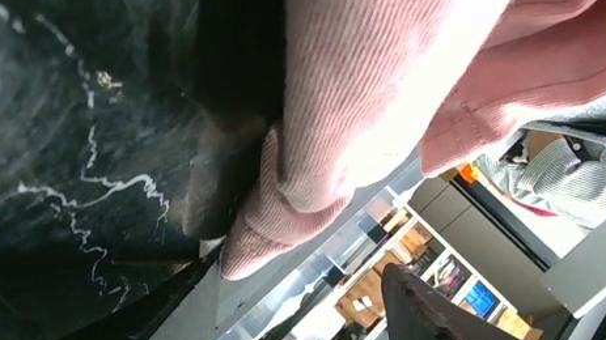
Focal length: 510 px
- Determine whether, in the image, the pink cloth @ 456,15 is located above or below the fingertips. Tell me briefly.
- The pink cloth @ 456,15 appears above the fingertips in the image.
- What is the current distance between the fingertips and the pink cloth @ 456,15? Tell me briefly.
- Something like 10 centimeters.
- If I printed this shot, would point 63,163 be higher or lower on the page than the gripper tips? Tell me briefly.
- In the shot, point 63,163 appears higher than the gripper tips.
